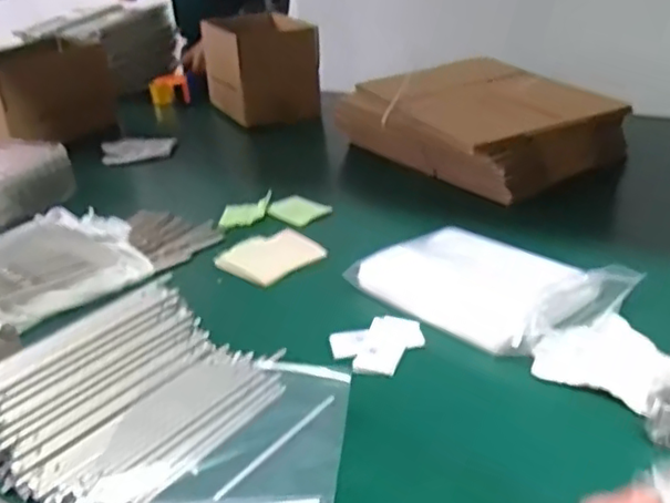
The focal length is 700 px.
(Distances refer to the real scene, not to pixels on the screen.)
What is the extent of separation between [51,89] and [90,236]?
59.1 cm

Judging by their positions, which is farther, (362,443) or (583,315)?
(583,315)

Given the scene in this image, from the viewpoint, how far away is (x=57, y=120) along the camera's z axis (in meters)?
1.434

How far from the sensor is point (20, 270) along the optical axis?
885 mm

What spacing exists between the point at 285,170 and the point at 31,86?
0.520 meters

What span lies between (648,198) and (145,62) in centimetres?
110.4

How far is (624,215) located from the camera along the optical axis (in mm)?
1133

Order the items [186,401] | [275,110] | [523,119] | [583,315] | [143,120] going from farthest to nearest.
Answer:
[143,120] → [275,110] → [523,119] → [583,315] → [186,401]

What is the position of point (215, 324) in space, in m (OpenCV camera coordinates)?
(-0.136, 0.083, 0.801)

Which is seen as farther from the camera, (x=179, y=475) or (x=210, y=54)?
(x=210, y=54)

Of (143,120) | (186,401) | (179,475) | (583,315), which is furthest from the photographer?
(143,120)

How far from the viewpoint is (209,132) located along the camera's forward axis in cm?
152.8

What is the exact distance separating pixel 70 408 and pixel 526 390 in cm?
42.1

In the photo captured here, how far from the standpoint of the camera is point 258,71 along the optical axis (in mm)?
1358

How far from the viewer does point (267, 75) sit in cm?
137.2

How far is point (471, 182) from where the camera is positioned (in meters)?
1.056

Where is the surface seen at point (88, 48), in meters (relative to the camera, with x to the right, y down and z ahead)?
(-0.520, -0.428, 1.482)

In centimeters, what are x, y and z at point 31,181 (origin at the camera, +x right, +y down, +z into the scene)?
(-47.1, -10.9, 109.1)

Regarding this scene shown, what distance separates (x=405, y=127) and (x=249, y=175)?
1.598ft

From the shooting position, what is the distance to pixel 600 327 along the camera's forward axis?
0.706 m

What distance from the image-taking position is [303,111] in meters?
1.439

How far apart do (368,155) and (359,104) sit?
111 mm

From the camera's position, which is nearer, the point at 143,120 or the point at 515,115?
the point at 515,115
